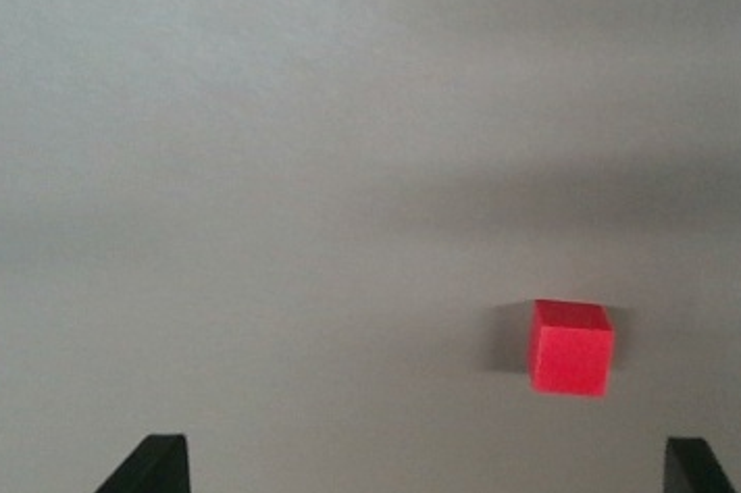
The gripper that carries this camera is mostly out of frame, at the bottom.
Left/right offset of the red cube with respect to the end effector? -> right by 2.1 inches
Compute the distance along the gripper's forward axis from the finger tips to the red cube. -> 8.5 inches
